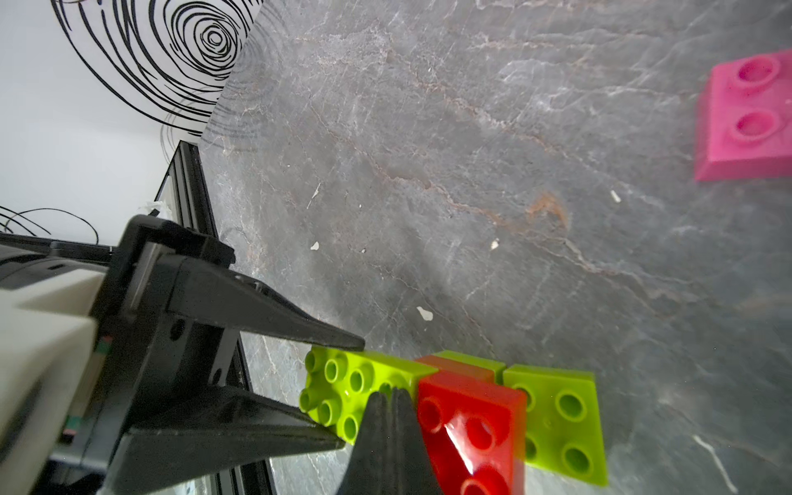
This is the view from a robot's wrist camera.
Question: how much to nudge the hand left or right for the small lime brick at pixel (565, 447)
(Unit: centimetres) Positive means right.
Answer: 6

